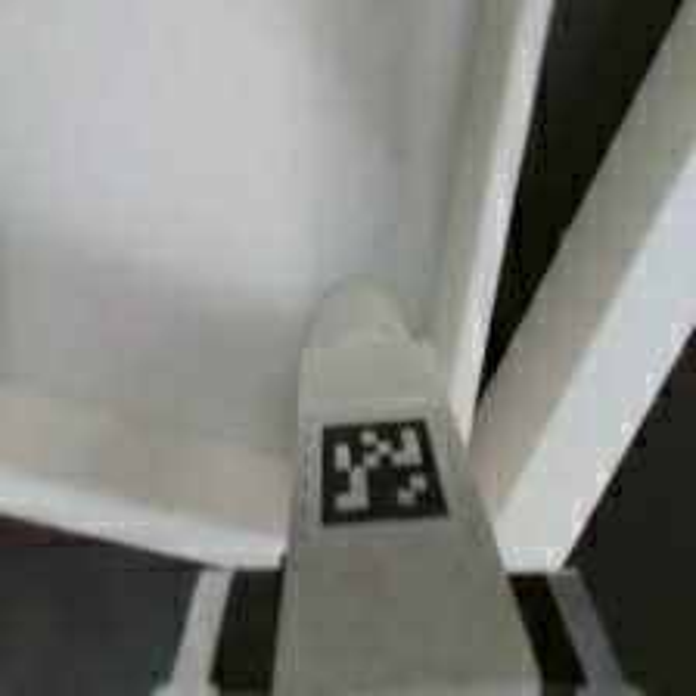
[request] What's the 3D distance pixel (17, 66) to pixel (26, 548)?
1: 8 cm 2: 4 cm
[reply] 1
[request] From the camera's viewpoint, is pixel (660, 119) closer in than pixel (79, 654)?
1: Yes 2: No
[reply] 1
[request] Compute the depth of pixel (187, 545) in camera coordinates.
1: 7 cm 2: 4 cm 3: 13 cm
[reply] 3
